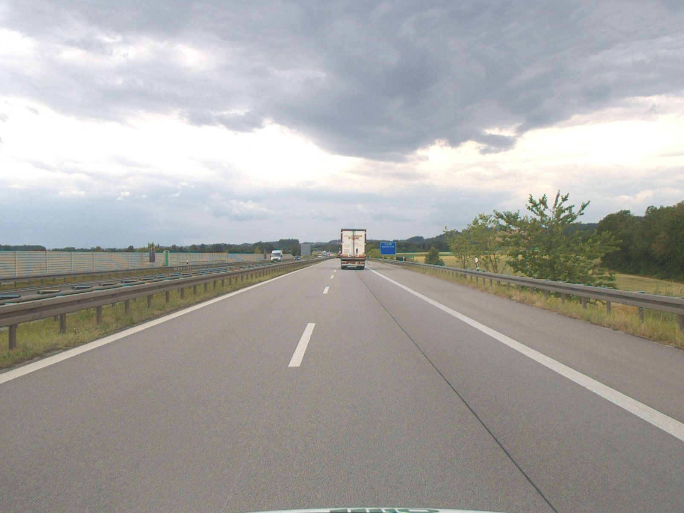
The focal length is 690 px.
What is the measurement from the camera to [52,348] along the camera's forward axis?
438 inches

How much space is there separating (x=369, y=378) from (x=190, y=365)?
2.55 metres

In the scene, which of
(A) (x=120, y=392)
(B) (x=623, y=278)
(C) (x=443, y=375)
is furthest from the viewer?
(B) (x=623, y=278)

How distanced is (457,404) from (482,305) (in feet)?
46.7

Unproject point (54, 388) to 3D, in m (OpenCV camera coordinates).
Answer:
(-3.26, 1.42, 7.85)

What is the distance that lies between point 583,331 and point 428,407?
831 centimetres

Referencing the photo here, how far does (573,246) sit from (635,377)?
29.0 metres

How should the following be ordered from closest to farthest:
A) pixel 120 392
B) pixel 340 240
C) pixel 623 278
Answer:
1. pixel 120 392
2. pixel 623 278
3. pixel 340 240

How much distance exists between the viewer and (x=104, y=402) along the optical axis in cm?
711

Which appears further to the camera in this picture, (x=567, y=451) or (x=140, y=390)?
(x=140, y=390)

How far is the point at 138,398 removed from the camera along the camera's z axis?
7.29 meters

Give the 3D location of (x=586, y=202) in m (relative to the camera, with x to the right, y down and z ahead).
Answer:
(13.66, -2.87, 38.37)

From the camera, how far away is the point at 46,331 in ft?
43.2

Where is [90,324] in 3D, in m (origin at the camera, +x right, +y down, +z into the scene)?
(-5.34, 1.37, 14.71)

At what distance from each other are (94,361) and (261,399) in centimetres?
365

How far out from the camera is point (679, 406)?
7137mm

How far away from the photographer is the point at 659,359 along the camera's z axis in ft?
33.8

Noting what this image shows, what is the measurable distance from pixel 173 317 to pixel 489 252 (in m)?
41.2

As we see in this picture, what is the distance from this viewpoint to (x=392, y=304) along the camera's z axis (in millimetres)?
21039

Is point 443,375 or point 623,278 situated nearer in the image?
point 443,375

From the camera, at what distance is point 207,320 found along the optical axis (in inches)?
625

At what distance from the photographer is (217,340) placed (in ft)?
40.4

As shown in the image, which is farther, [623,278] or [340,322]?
[623,278]
